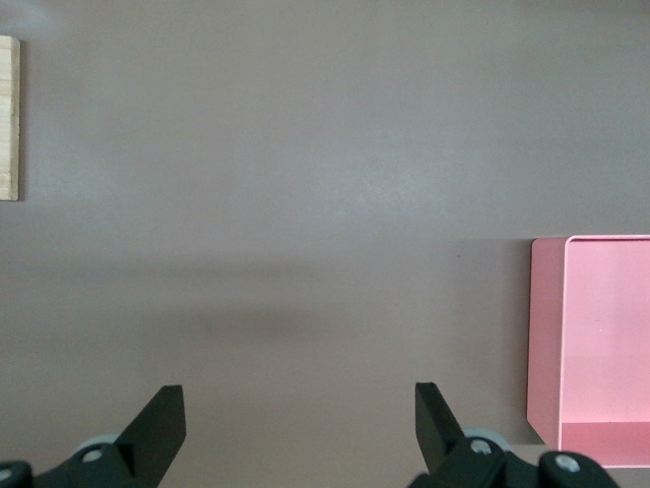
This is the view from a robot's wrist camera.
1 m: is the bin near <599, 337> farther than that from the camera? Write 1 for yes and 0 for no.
0

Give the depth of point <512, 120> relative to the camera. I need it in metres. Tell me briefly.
The depth of point <512, 120> is 0.599 m.

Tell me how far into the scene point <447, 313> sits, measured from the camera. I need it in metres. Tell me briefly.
Relative to the camera, point <447, 313> sits at a depth of 0.618 m.

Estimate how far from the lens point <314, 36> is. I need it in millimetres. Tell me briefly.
The distance from the camera to point <314, 36> is 588 mm.

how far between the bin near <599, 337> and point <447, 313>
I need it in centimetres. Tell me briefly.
The distance of the bin near <599, 337> from point <447, 313> is about 24.9 cm.

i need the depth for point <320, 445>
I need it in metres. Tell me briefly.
Seen from the camera, point <320, 445> lies at a depth of 0.630 m.

